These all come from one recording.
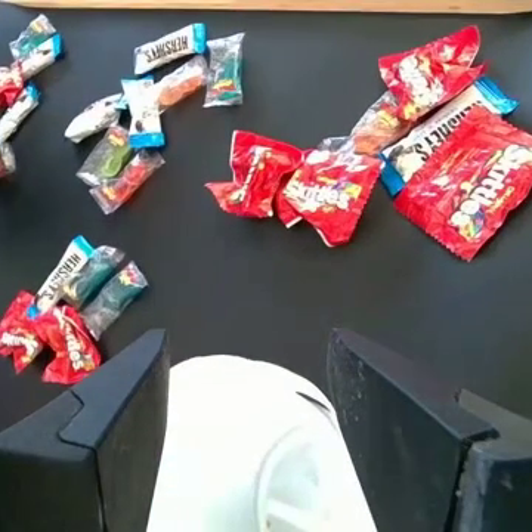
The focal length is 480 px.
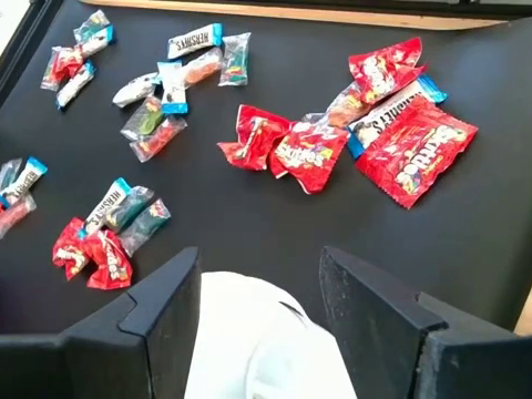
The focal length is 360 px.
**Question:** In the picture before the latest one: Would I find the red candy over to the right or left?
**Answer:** Right.

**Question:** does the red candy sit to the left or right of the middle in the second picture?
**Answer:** Right.

